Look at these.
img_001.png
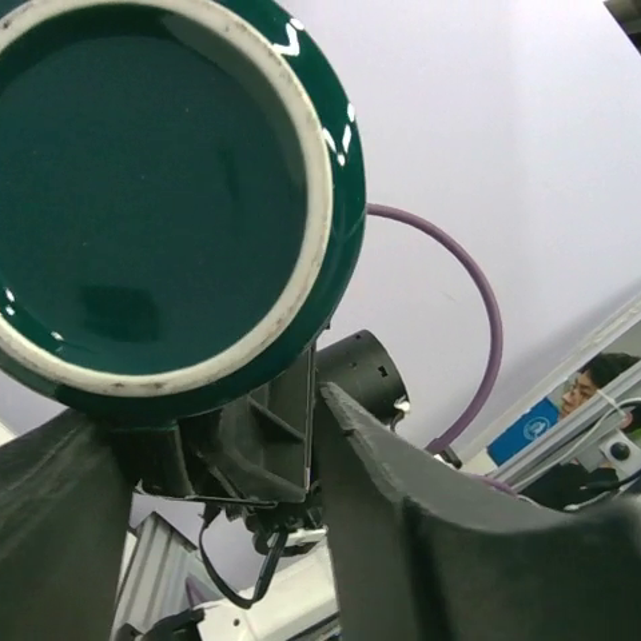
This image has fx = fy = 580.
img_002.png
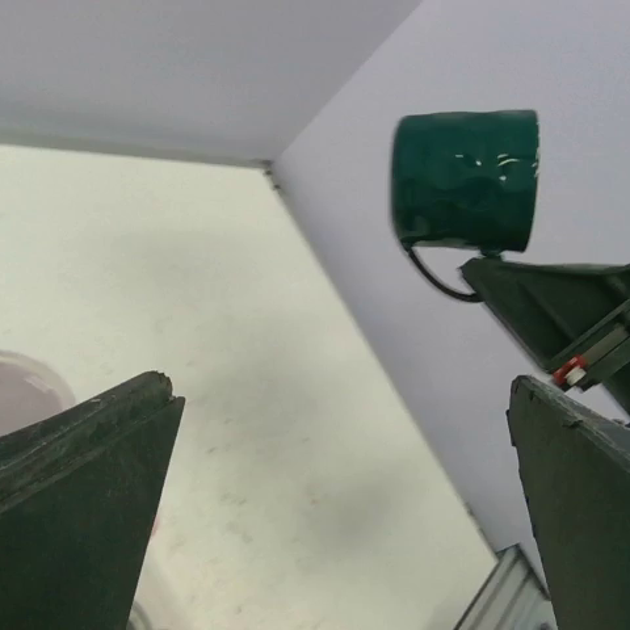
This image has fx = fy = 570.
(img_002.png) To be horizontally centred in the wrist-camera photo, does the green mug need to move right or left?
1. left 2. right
1
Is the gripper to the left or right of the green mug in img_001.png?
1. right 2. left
1
